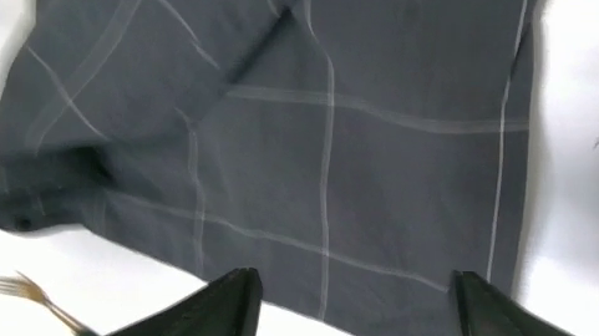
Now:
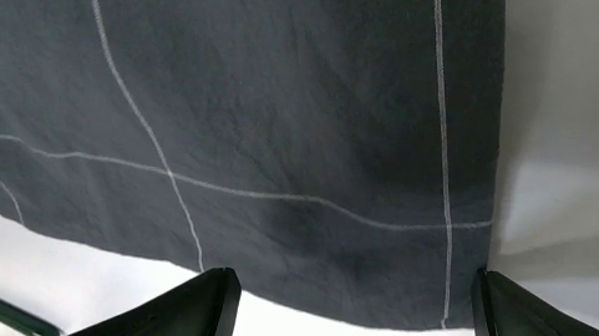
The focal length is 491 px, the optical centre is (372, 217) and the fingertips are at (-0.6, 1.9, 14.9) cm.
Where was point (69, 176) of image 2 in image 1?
[252, 249]
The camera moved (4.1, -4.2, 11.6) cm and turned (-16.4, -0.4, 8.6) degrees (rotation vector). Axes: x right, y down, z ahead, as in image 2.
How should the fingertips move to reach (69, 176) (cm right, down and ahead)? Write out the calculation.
In image 1: (252, 249)
Lens distortion: small
Corrected for the turn = (252, 249) rotated by (16.4, 0.4, -8.6) degrees = (249, 125)
Disparity in x = 249 - 69 = 180 px
Pixels from centre = 249 - 372 = -123 px
Depth = (focal length * move right - pixels from centre * move ahead) / disparity = (491 * 4.1 - (-123) * 11.6) / 180 = (2013.1 - (-1426.8)) / 180 = 3439.9 / 180 = 19.1 cm
Right of the camera ~ -12.0 cm
Down from the camera ~ -1.7 cm
From the fingertips = (right, down, depth) - fingertips = (-12.0, -1.7, 19.1) - (-0.6, 1.9, 14.9) = (-11.4, -3.6, 4.2) cm
Between the fingers? no
